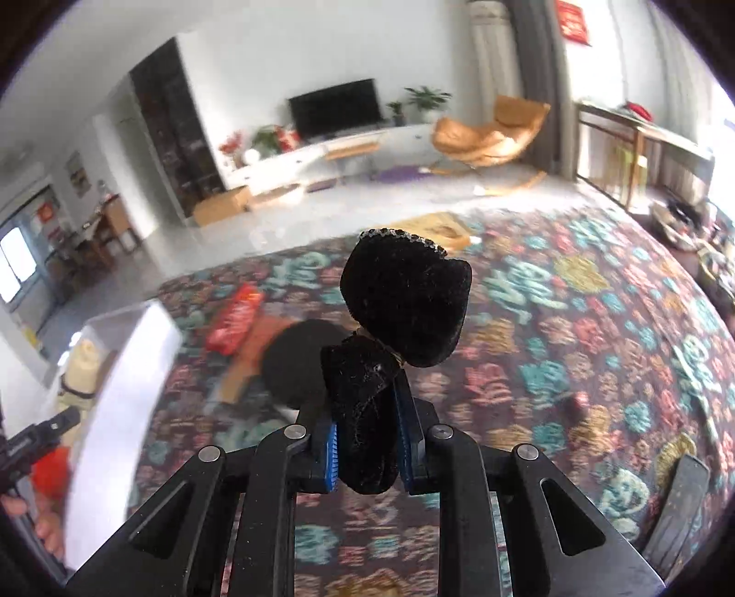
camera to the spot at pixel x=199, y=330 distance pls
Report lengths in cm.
46

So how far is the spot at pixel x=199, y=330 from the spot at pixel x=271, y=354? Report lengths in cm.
33

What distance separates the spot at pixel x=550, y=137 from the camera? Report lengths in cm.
165

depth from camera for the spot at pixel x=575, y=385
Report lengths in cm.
24

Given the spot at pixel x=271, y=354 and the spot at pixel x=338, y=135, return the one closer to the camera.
spot at pixel x=271, y=354

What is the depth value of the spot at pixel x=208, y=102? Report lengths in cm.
207

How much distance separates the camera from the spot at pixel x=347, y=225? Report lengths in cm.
183

